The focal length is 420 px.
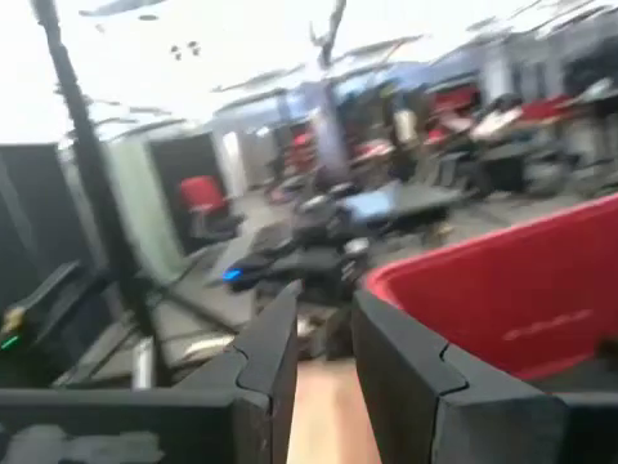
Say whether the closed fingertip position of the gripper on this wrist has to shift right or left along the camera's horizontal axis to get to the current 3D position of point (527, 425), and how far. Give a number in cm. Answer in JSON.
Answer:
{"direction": "right", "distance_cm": 1.8}

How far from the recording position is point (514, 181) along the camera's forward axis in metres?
4.664

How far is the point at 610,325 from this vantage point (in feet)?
1.930

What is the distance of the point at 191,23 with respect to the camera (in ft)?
13.393

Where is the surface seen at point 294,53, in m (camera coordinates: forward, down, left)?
(4.322, -1.849, 0.159)

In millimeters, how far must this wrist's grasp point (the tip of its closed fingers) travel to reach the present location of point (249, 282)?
1114

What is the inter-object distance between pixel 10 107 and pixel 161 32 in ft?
5.331

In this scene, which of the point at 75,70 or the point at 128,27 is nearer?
the point at 75,70

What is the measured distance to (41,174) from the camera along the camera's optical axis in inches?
122.65

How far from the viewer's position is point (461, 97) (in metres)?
4.744

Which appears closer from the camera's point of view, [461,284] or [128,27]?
[461,284]

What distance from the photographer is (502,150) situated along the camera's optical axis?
4.621 meters

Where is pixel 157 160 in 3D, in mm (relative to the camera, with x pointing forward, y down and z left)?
(4840, -846, 1795)

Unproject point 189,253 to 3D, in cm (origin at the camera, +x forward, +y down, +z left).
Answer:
(505.0, 26.1, 146.7)

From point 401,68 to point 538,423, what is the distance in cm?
505.4

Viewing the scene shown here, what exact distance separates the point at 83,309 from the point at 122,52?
12.474 ft

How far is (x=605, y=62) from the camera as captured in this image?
4359 mm

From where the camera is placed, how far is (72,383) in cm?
83.1

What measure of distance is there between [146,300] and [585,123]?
4950mm

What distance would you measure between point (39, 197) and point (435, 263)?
3343 millimetres

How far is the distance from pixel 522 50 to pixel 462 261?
16.199 feet

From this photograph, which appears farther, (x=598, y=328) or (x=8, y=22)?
(x=8, y=22)

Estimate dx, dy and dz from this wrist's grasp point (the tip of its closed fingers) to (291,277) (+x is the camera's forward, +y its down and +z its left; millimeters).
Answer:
(549, 53, 33)

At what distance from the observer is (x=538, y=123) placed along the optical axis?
4527mm

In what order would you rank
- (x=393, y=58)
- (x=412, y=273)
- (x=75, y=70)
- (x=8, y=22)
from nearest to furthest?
(x=412, y=273) < (x=75, y=70) < (x=8, y=22) < (x=393, y=58)

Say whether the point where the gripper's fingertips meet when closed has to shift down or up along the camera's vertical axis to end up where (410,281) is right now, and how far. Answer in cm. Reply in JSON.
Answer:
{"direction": "down", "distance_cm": 4.7}

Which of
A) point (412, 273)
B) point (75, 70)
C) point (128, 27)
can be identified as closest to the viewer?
point (412, 273)
